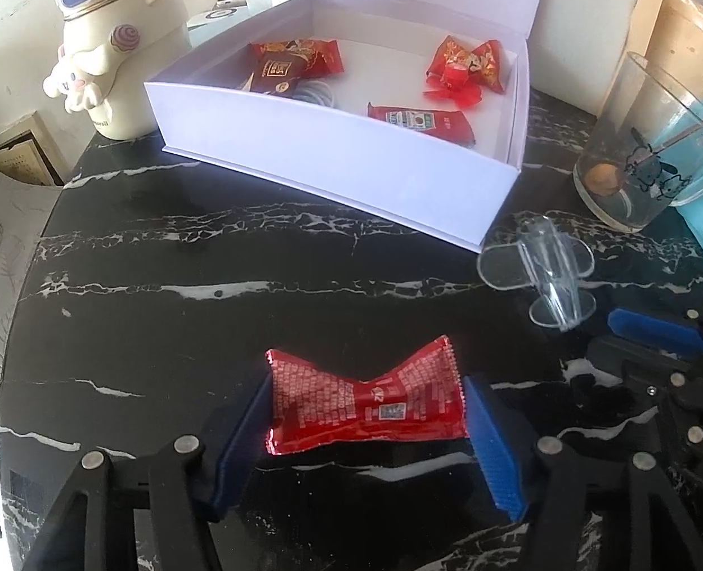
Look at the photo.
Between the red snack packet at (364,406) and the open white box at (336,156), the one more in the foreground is the red snack packet.
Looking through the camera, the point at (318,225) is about eighteen centimetres away.
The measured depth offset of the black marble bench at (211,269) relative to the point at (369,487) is four centimetres.
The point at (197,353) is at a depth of fourteen centimetres.
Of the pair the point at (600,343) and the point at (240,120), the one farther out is the point at (240,120).
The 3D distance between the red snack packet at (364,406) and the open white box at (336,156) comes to twelve centimetres.
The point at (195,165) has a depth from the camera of twenty centimetres.
